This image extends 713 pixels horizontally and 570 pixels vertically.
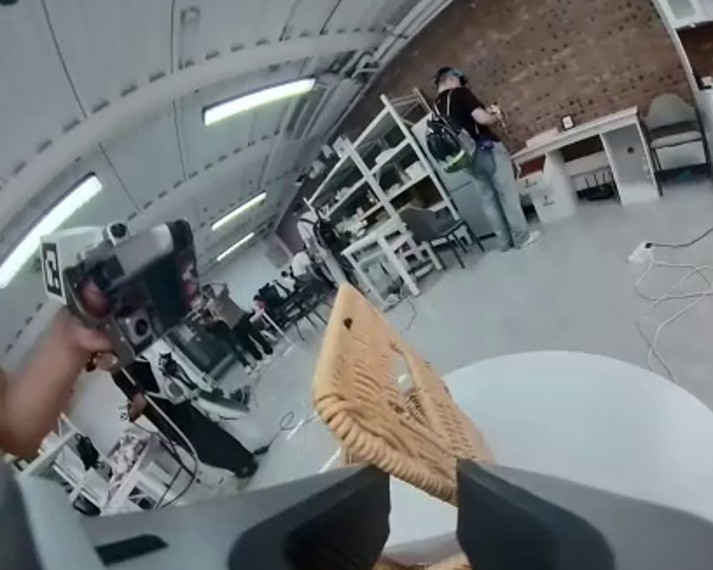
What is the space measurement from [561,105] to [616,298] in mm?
2249

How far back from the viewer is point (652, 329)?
65.8cm

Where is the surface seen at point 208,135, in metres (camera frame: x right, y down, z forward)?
(-1.853, -1.859, 3.085)

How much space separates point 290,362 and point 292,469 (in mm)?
2295

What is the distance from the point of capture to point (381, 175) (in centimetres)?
389.3

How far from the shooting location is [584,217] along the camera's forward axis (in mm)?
1842

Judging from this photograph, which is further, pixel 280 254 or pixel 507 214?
pixel 280 254

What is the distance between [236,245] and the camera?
589.5cm

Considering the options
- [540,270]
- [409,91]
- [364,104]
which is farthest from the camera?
[364,104]

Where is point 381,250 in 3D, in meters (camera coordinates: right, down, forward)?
(0.271, -0.378, 2.939)

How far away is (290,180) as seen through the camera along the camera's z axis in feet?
20.264

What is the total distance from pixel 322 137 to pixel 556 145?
4.140m

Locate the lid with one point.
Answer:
[381,390]

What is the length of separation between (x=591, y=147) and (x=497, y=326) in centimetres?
218.7

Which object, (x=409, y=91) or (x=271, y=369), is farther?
(x=271, y=369)

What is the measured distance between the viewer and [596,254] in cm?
132.7

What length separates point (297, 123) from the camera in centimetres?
381.7

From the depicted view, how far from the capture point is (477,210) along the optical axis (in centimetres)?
281.0
